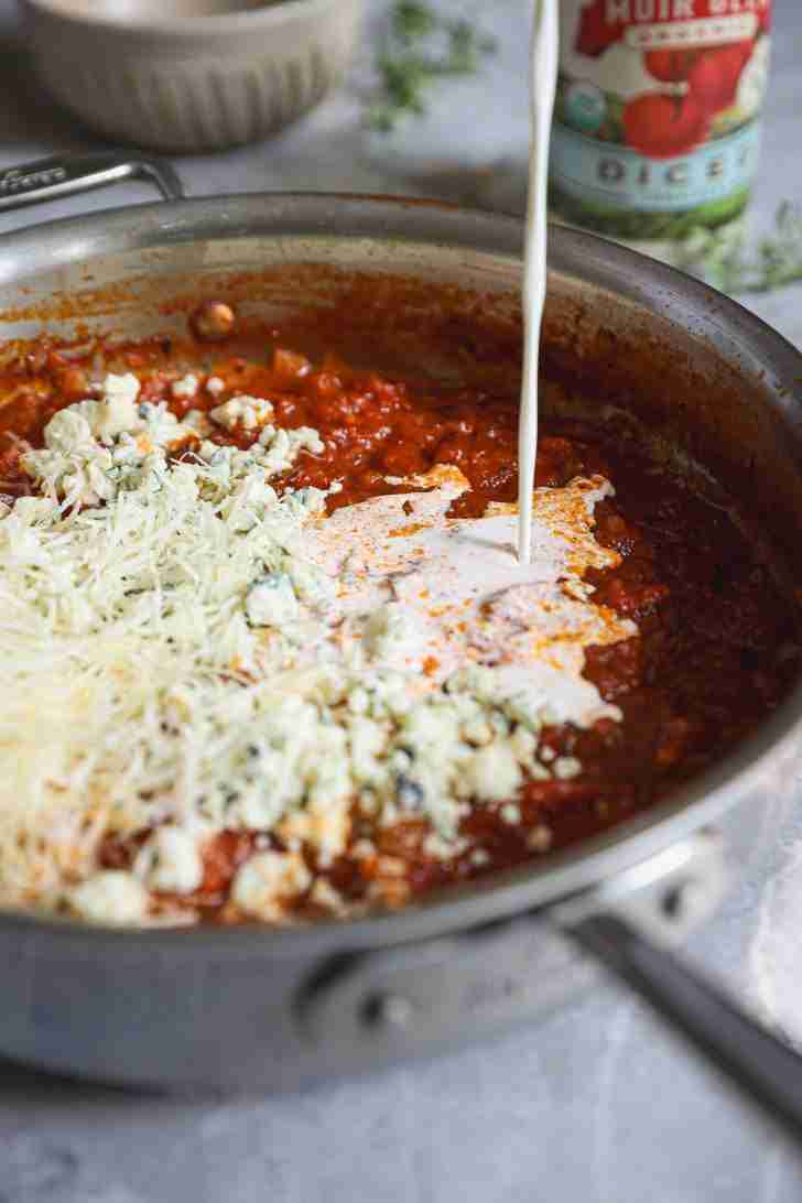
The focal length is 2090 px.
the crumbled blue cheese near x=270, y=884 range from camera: 22 in
